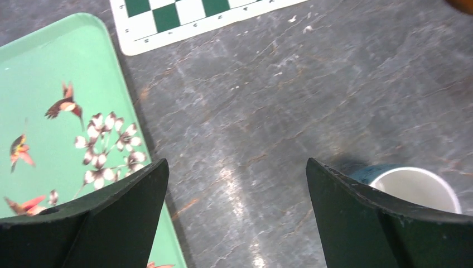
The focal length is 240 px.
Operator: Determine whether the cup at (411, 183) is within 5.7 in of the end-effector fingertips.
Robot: no
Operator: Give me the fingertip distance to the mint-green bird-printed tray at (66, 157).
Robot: around 0.322 m
